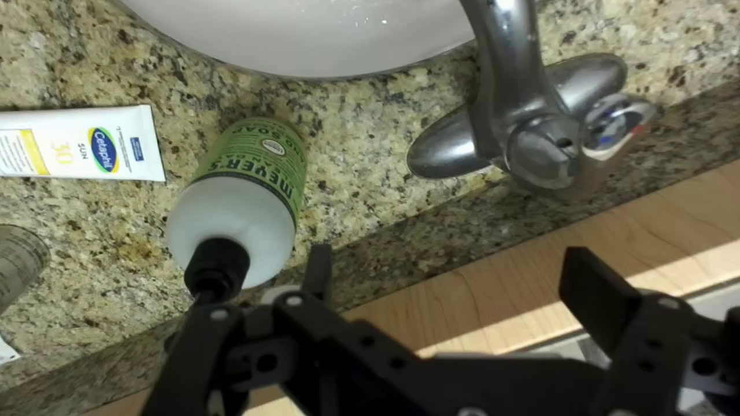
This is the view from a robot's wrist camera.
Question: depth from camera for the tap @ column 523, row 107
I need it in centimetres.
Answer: 23.4 cm

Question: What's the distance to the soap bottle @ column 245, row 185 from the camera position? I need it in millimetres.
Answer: 208 mm

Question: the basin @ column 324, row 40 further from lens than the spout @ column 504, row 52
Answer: yep

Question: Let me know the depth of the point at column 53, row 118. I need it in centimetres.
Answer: 28.0 cm

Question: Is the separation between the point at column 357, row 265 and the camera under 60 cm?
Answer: yep

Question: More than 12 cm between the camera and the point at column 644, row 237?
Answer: yep

